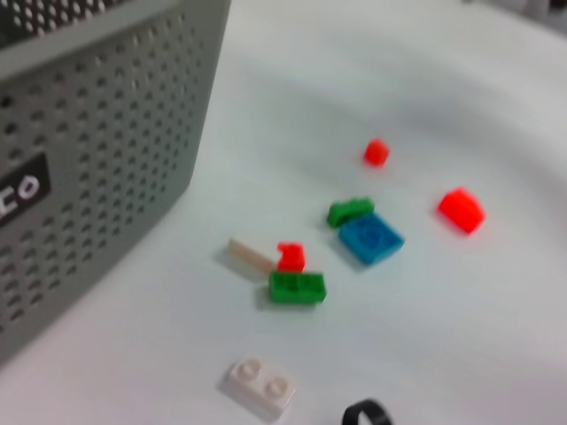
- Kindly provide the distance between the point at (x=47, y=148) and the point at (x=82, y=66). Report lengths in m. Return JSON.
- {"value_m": 0.03}
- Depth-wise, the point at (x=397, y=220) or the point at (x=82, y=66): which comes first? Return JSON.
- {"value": "point at (x=82, y=66)"}
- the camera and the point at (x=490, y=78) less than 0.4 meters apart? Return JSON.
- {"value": false}
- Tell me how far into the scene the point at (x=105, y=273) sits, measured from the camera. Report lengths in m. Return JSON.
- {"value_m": 0.29}
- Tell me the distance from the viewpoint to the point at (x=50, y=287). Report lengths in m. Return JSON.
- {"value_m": 0.24}
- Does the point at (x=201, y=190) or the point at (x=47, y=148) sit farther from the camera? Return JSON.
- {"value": "point at (x=201, y=190)"}
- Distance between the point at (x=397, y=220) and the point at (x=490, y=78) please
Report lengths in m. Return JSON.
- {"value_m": 0.30}
